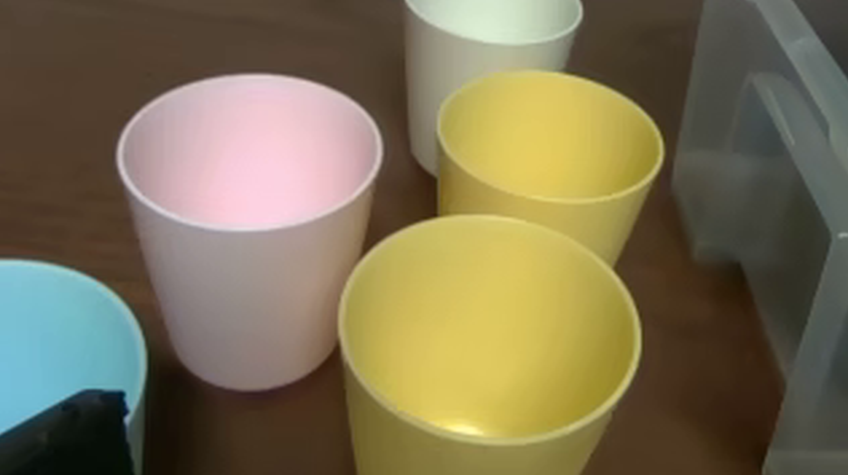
If this photo were rotated a quarter turn clockwise, would the pink cup @ [248, 156] end up above or below the white cup @ [492, 12]?
Above

If I'm looking into the lens and want the pink cup @ [248, 156] moved next to the white cup @ [492, 12], do I move it to my left or right?
Left

